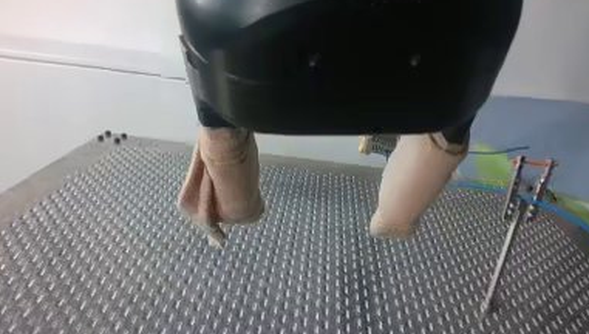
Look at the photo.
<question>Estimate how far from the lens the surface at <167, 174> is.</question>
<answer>Approximately 72.1 centimetres.</answer>
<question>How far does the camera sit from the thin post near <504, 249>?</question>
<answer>Approximately 46.3 centimetres.</answer>
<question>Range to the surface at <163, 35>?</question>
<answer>Approximately 148.3 centimetres.</answer>
